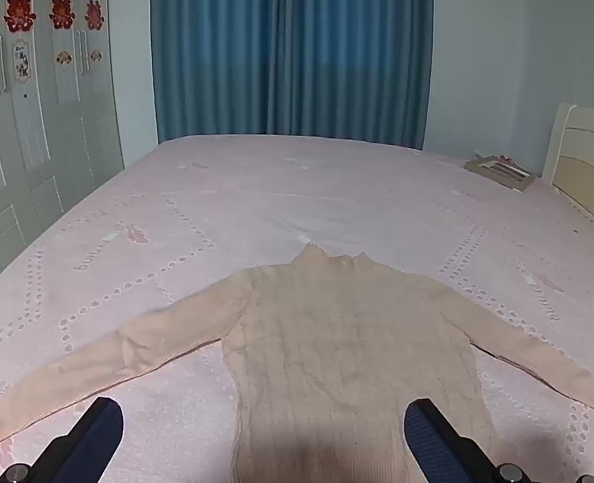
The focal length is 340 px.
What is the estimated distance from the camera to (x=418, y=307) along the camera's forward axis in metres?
0.541

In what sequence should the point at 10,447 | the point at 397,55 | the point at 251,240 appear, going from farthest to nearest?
the point at 397,55, the point at 251,240, the point at 10,447

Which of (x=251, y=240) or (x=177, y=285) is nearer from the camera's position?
(x=177, y=285)

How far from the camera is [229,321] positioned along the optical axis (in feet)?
1.607

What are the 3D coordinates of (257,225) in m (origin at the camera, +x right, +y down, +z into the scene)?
(-0.092, -0.038, 0.782)

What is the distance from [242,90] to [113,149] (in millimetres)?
1080

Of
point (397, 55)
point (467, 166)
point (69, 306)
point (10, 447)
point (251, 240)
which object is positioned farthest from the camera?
point (397, 55)

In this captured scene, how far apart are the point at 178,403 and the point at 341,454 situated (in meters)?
0.203

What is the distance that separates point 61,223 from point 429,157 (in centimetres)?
160.4

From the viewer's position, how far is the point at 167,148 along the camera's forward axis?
1.517 m

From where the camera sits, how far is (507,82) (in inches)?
77.84

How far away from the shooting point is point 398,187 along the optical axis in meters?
1.113

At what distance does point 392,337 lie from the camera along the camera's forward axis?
470mm

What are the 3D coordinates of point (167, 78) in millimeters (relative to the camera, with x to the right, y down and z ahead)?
(-869, -1201, 2084)

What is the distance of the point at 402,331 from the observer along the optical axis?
48.3cm

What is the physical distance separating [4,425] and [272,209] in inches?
29.41

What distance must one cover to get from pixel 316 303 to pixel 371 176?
2.555ft

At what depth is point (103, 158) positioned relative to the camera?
215.5 centimetres

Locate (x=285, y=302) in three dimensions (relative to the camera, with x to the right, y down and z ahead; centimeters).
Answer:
(-1.8, 9.6, 53.1)

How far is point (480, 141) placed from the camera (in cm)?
220.3

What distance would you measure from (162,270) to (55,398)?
1.063ft

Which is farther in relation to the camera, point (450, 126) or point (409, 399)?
point (450, 126)
